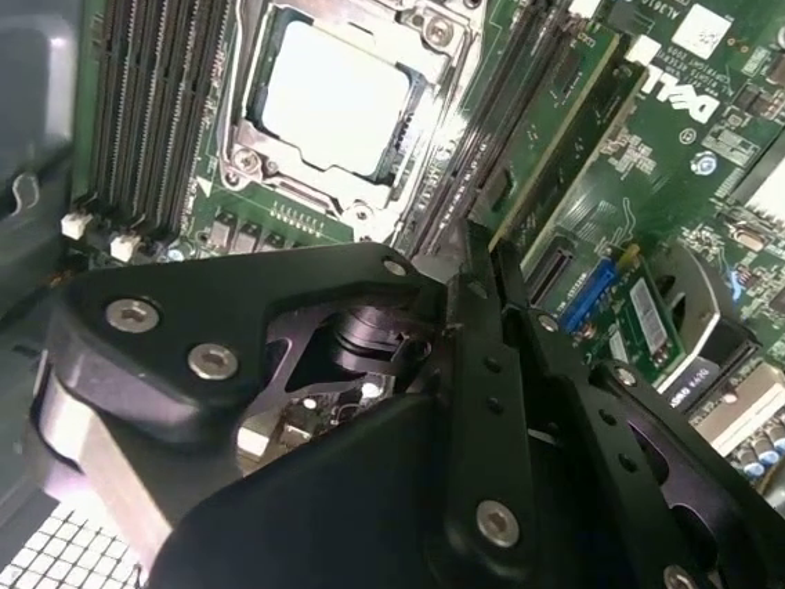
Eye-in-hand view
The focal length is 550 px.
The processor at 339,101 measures 0.04 metres across.
